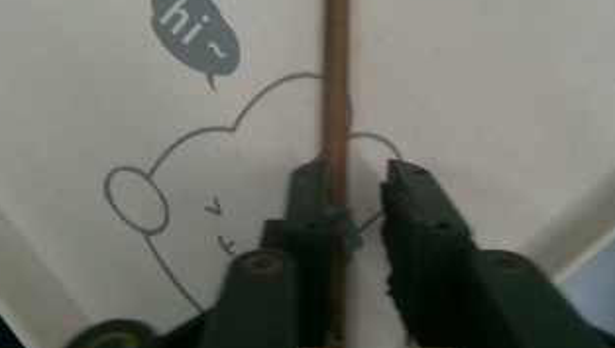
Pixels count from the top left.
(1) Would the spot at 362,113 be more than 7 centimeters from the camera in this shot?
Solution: Yes
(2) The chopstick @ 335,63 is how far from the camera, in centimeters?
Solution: 11.8 centimeters
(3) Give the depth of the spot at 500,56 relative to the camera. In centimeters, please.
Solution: 11.8 centimeters
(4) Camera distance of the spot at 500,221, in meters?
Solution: 0.118 meters
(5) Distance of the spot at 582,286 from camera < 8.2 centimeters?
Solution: No
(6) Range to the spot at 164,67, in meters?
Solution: 0.123 meters
